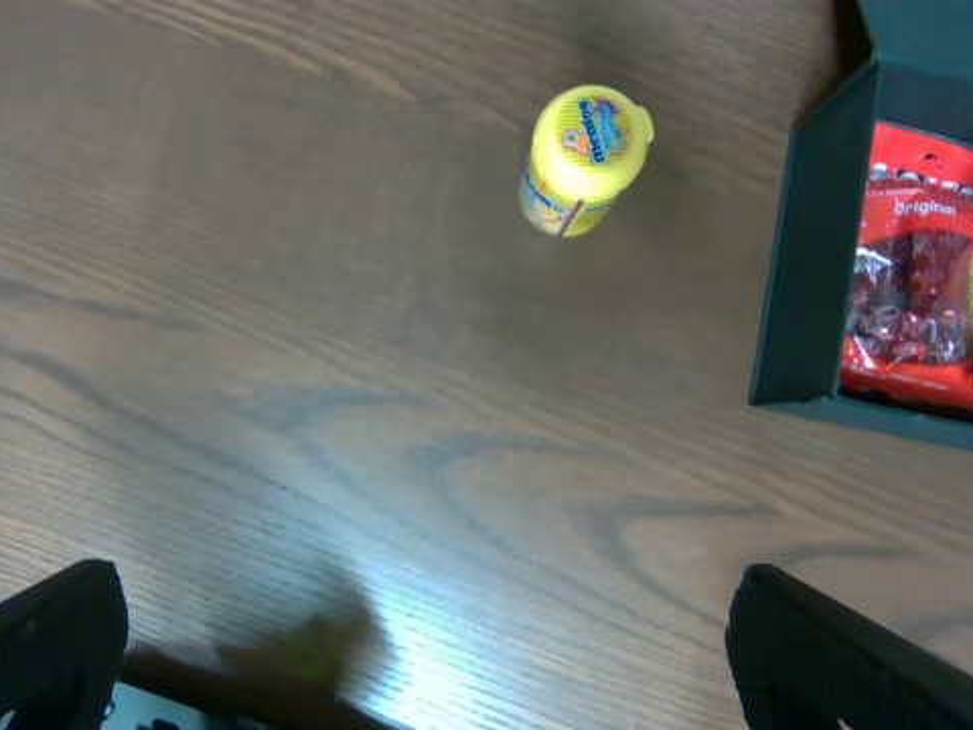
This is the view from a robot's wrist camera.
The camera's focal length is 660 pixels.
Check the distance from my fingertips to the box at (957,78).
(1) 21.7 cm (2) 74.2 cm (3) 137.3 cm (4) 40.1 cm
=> (4)
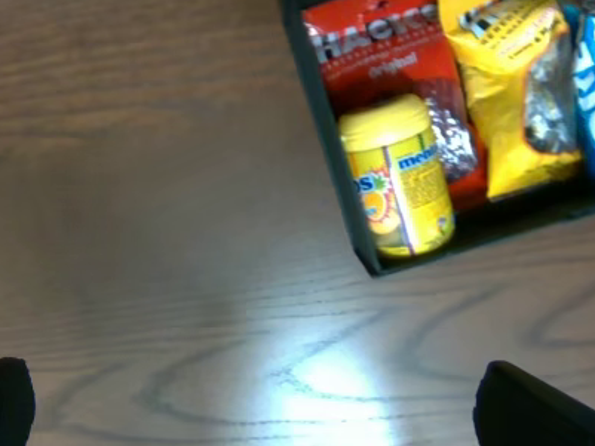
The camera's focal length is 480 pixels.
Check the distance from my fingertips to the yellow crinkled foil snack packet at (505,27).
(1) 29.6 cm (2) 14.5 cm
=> (1)
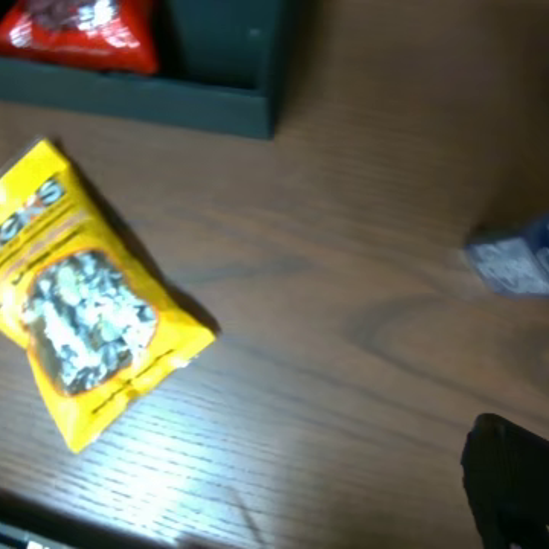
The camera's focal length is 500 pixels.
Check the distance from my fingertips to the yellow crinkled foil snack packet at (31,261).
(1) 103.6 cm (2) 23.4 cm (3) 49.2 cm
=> (2)
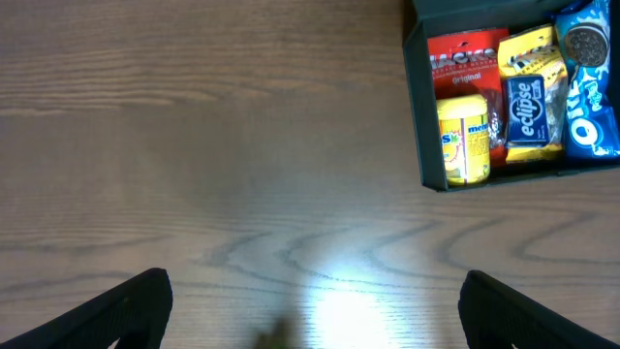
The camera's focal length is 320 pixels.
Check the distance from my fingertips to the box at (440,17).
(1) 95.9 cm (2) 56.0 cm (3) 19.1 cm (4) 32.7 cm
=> (4)
